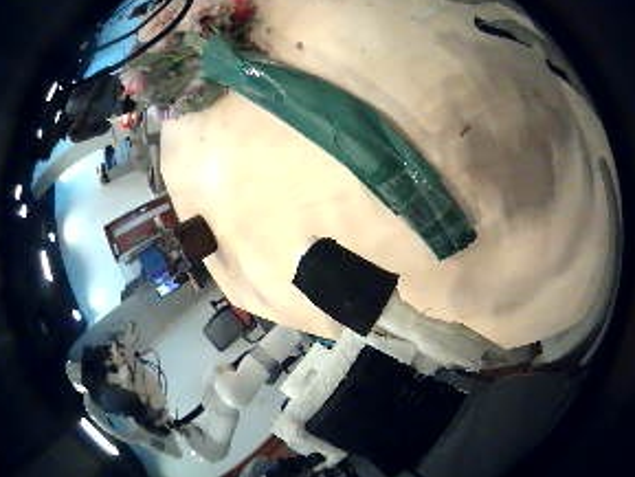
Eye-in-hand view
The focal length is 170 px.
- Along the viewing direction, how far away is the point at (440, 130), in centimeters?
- 7.8 centimeters
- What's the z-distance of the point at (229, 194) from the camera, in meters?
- 0.250 meters
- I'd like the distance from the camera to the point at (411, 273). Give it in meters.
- 0.140 meters
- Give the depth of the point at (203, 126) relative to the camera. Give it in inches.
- 8.2 inches
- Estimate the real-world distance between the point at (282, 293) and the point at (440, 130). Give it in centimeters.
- 32.8 centimeters
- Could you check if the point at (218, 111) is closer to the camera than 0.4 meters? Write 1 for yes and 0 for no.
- 1
